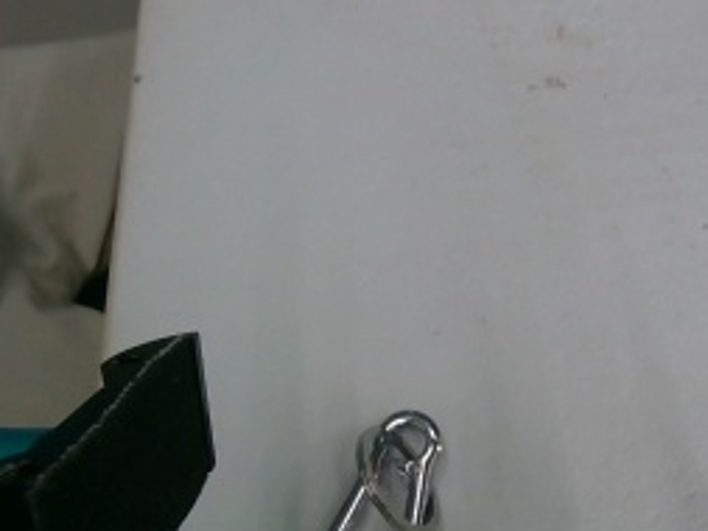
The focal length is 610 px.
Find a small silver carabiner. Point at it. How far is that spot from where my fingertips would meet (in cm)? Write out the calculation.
Where the fingertips would meet: at (461, 370), depth ≈ 11.2 cm
Small silver carabiner: at (381, 442), depth ≈ 16.6 cm
Ahead = object depth - fingertip depth = 16.6 - 11.2 = 5.4 cm
Right of the fingertips ≈ -1.7 cm
Down from the fingertips ≈ 2.3 cm
Distance = √(ahead² + right² + down²) = √(5.4² + (-1.7)² + 2.3²) = 6.1 cm
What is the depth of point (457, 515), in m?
0.16
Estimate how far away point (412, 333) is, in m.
0.19
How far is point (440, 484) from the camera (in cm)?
16.4
